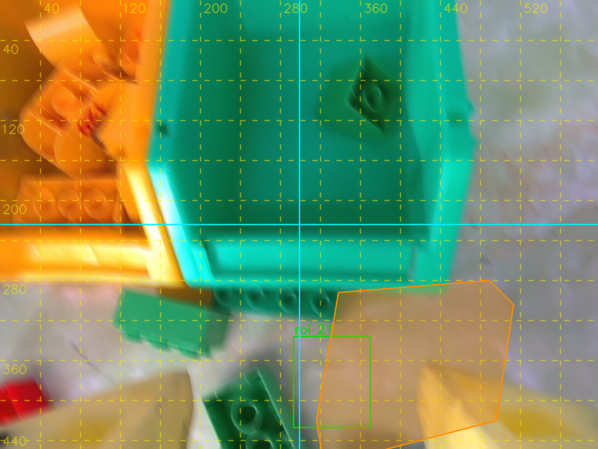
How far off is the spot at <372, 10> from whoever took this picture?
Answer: approx. 235 mm
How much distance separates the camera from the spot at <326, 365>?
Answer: approx. 201 mm
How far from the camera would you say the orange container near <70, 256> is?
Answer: approx. 194 mm
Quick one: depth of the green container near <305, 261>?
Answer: approx. 175 mm
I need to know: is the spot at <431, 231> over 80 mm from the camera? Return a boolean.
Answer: true
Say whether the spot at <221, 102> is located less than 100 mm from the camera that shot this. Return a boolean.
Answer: false
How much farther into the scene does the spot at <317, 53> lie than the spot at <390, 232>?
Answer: approx. 36 mm
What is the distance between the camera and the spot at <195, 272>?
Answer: approx. 182 mm
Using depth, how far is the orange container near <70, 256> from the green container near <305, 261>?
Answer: approx. 117 mm
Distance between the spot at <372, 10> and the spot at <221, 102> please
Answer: approx. 107 mm
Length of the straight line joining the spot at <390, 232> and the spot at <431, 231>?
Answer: approx. 55 mm
